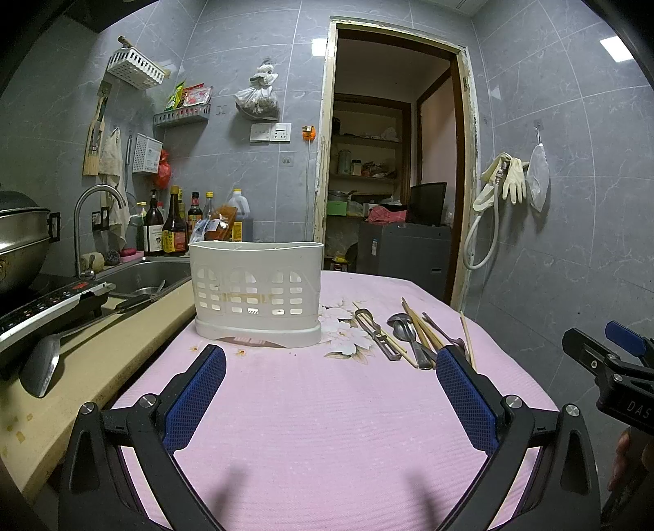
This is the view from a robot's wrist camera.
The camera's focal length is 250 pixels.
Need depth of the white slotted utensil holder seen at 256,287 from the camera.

29.7cm

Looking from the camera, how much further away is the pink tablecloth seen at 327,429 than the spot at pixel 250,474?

5.4cm

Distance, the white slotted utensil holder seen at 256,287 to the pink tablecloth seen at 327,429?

18.3cm

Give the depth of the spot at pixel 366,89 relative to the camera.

188.1cm

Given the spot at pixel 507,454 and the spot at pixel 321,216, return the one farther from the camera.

the spot at pixel 321,216

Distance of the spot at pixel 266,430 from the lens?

17.4cm

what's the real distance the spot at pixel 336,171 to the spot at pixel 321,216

135.5cm

